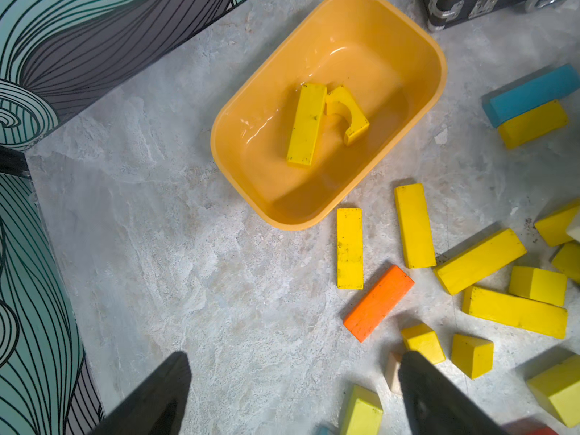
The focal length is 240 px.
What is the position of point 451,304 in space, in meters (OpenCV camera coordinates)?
(0.187, 0.094, 0.276)

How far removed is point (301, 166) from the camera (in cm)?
28.1

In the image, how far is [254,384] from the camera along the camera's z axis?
30.1 cm

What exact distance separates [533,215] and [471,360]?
169 mm

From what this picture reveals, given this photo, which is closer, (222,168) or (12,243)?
(222,168)

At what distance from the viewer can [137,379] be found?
0.328 m

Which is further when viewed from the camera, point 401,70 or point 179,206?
point 179,206

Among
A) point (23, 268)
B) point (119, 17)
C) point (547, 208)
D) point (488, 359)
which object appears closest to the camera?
point (488, 359)

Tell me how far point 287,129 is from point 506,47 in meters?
0.281

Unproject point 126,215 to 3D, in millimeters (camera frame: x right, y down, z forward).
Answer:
(-237, -2, 359)

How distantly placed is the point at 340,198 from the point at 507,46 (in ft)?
0.921

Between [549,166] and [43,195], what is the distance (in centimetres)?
69.4

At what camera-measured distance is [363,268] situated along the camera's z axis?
0.969ft

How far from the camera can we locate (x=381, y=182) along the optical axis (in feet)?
0.992

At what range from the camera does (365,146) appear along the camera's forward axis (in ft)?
1.007

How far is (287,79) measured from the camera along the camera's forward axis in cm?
30.8

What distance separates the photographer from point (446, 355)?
0.271 meters
